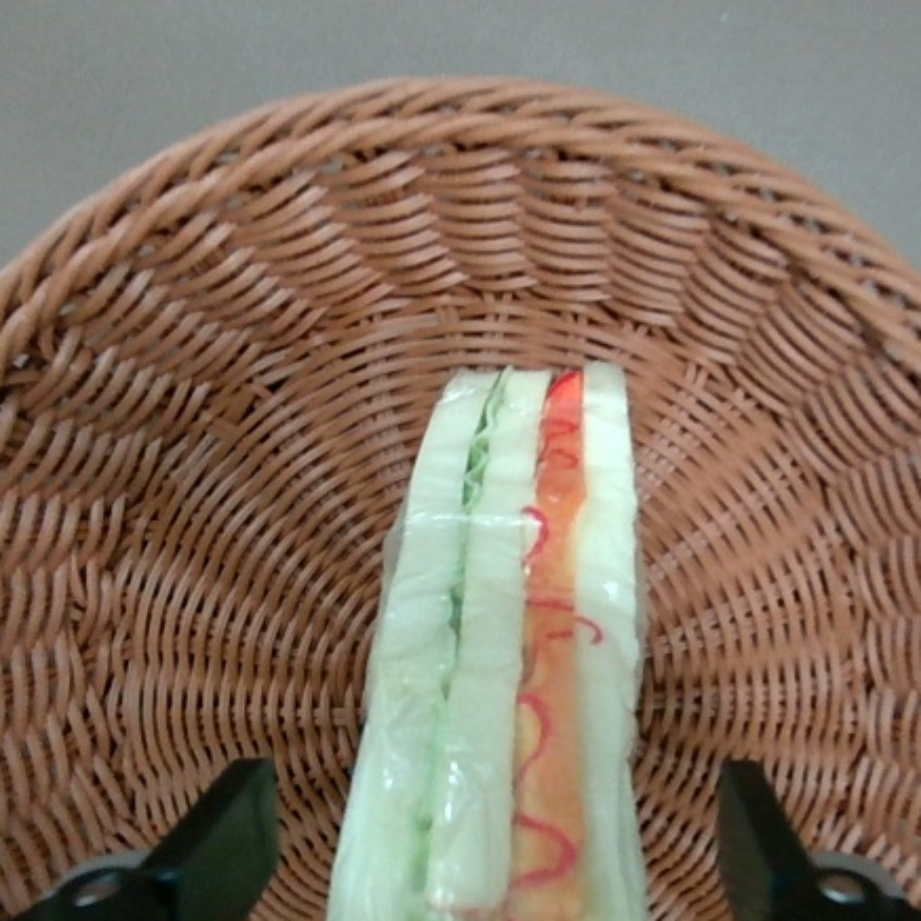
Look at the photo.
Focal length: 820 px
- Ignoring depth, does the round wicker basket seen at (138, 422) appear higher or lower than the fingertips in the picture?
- Higher.
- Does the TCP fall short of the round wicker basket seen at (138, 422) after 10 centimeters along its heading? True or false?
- False.
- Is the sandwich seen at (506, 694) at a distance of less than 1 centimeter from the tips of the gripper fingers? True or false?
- False.
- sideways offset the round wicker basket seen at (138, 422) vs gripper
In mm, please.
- 103 millimeters left.
